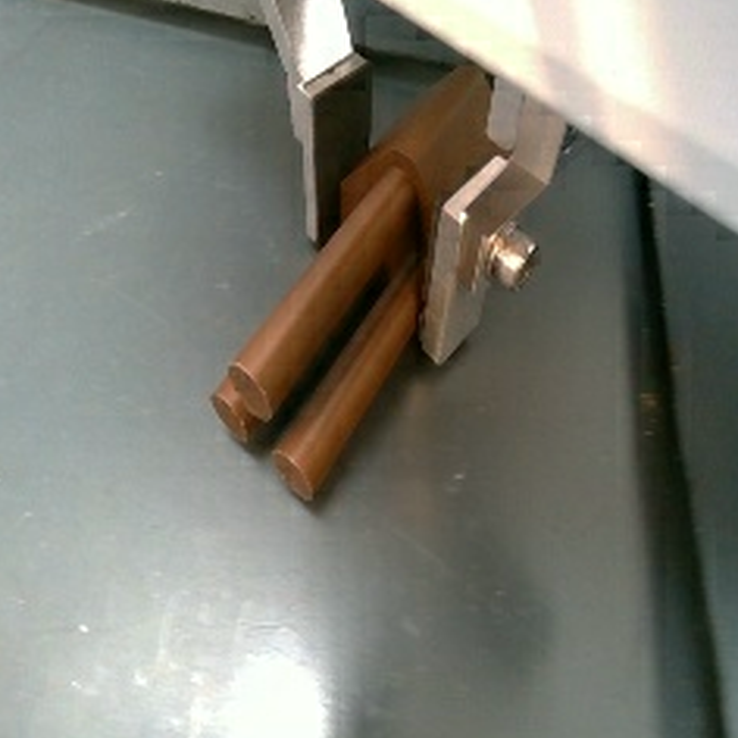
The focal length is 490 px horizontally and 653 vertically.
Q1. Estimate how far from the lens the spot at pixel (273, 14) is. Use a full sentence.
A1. The spot at pixel (273, 14) is at a depth of 0.125 m.

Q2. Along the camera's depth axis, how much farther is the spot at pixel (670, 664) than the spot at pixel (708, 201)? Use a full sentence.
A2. The spot at pixel (670, 664) is more remote from the camera than the spot at pixel (708, 201) by 0.047 m.

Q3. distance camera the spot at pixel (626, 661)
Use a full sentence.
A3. As far as I can tell, the spot at pixel (626, 661) is 0.111 m from the camera.

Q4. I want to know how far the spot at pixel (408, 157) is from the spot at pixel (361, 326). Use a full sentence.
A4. The spot at pixel (408, 157) and the spot at pixel (361, 326) sit about 0.036 m from each other.

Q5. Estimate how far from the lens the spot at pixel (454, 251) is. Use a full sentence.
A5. The distance between the lens and the spot at pixel (454, 251) is 0.113 m.

